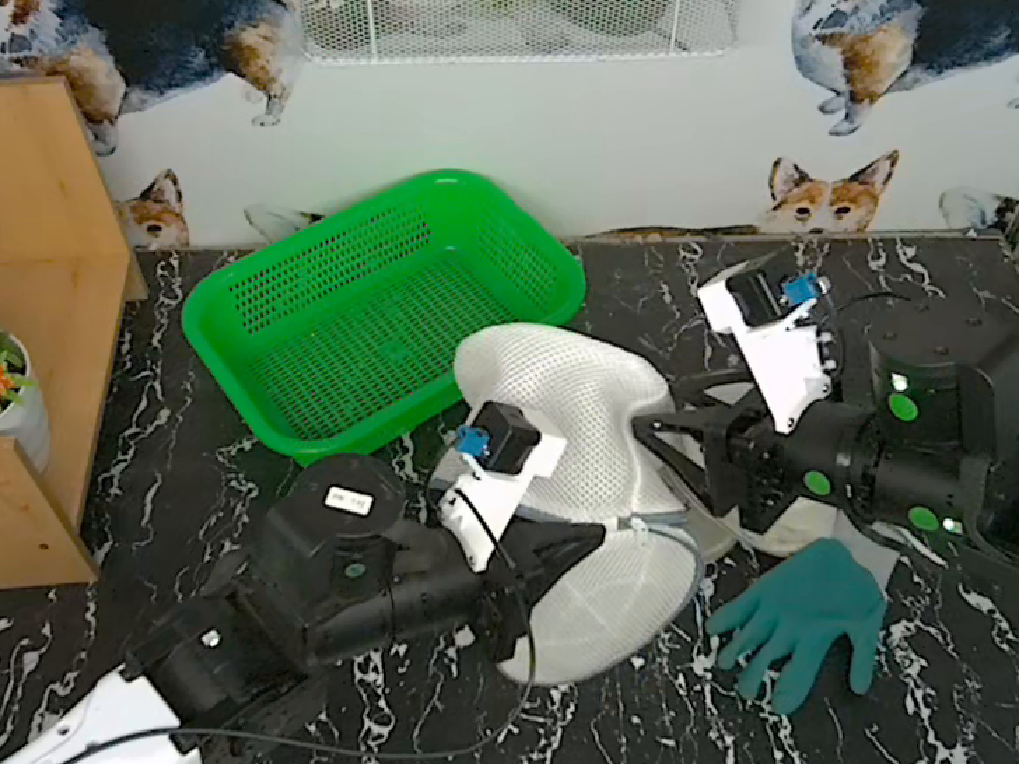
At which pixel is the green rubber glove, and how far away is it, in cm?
(820, 592), 94.5 cm
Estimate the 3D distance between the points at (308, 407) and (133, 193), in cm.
35.5
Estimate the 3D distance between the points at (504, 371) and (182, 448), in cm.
52.9
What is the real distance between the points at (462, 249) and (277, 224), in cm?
23.0
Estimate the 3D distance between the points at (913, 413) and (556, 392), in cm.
22.4
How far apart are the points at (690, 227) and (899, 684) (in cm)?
58.9
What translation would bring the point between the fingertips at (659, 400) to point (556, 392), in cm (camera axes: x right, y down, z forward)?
-6.7, -0.6, -1.1
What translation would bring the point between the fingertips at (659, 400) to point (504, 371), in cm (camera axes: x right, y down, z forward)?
-9.9, -1.9, -1.1
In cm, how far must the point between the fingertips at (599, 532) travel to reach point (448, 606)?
12.3
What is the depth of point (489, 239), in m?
1.187
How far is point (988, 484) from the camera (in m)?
0.481
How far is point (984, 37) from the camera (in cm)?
108.1
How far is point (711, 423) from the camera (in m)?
0.577
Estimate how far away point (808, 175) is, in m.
1.226
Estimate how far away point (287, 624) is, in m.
0.540
